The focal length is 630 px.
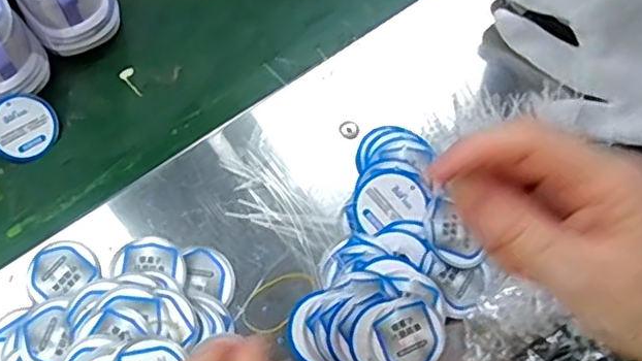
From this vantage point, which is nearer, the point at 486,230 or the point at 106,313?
the point at 486,230

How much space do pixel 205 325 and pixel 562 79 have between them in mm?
313

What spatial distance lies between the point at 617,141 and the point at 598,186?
0.245 meters

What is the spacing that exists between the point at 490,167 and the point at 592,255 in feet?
0.156

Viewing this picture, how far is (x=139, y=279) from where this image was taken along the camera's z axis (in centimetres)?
39.2

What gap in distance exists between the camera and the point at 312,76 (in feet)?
1.553

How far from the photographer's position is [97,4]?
45.0 centimetres

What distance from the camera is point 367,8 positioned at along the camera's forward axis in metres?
0.526

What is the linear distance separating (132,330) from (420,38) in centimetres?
30.5

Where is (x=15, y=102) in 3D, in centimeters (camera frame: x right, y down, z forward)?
(-22.4, -5.7, 43.5)

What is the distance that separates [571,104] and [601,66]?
3.6 cm

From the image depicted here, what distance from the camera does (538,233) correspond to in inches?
10.26

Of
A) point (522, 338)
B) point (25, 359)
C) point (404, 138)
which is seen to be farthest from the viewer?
point (404, 138)

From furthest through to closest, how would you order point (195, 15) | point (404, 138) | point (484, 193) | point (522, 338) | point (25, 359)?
1. point (195, 15)
2. point (404, 138)
3. point (522, 338)
4. point (25, 359)
5. point (484, 193)

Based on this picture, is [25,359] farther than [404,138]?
No

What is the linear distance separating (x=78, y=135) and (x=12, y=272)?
0.385 feet

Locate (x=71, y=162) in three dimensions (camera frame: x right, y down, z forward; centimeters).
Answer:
(-18.6, -1.3, 45.0)

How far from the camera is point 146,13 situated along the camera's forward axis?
19.82 inches

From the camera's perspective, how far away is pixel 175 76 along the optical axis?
1.594ft

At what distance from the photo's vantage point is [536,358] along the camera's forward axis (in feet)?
1.335

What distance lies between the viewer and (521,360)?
1.340ft

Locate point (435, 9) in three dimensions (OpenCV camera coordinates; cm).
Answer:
(8.7, -13.4, 51.4)

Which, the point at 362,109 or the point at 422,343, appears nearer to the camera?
the point at 422,343
